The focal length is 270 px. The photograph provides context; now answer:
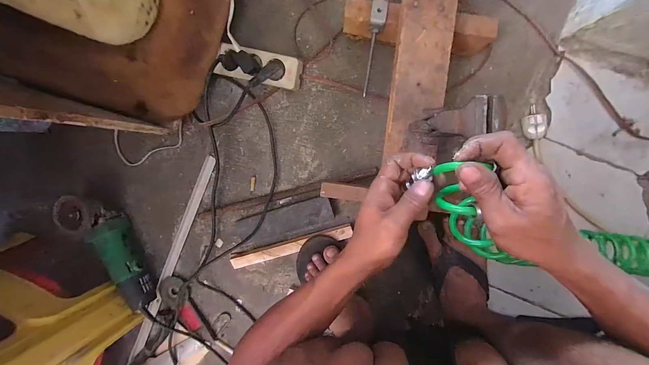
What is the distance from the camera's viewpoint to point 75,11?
33.5 centimetres

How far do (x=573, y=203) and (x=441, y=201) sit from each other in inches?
16.47

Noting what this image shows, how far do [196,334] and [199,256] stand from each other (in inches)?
6.89

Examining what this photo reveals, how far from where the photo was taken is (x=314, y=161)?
0.562 m

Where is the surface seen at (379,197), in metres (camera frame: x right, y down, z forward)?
(0.058, 0.016, 0.292)

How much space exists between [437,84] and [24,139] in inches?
34.28

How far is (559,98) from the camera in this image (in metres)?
0.500

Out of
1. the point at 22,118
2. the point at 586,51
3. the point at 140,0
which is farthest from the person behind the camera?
the point at 586,51

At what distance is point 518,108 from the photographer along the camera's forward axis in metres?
0.519

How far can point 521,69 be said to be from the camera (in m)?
0.507

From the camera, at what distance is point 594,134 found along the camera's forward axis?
0.502 metres

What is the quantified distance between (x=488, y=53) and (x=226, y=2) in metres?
0.480

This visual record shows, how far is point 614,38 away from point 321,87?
0.473 m

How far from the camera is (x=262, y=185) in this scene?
0.572 m

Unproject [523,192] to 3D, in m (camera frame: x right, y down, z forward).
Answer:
(0.167, 0.008, 0.231)

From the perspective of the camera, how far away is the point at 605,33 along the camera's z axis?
0.424 meters

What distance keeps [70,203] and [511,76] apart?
87.7 cm

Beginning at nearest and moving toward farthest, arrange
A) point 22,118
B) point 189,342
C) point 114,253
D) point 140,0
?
point 22,118 → point 140,0 → point 114,253 → point 189,342

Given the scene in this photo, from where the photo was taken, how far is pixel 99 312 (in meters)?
0.532

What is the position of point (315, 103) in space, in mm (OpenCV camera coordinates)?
(-17, -158, 549)

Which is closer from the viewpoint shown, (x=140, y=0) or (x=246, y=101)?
(x=140, y=0)

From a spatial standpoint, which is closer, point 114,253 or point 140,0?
point 140,0

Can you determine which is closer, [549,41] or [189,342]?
[549,41]
